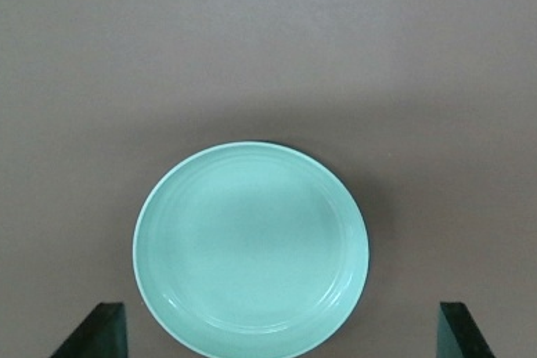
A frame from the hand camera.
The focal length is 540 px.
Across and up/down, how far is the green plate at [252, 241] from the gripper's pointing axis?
The gripper should go 47 mm left and 78 mm down.
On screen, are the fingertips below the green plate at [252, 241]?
Yes.
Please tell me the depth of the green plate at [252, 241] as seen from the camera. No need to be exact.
I'd say 473 mm.
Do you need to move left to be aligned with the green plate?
yes
